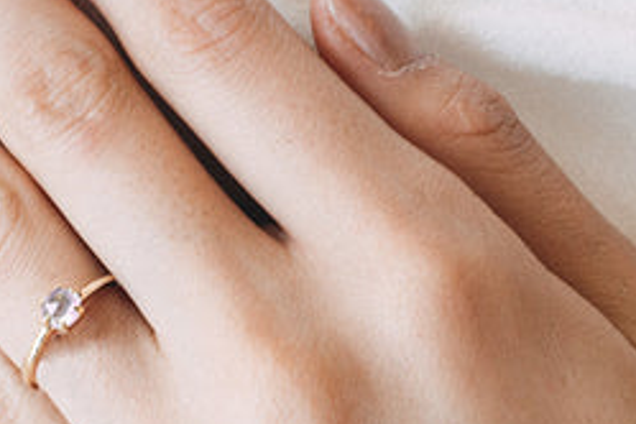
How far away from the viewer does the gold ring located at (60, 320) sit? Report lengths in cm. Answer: I'd estimate 36.1 cm.
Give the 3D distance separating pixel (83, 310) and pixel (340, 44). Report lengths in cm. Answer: Somewhere around 5.5 cm.
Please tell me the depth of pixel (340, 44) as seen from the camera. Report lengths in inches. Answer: Approximately 14.7 in.
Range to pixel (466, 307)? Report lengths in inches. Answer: Roughly 14.0 in.
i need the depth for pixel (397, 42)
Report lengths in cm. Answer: Around 37.6 cm.
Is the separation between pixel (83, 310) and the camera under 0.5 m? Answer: Yes.
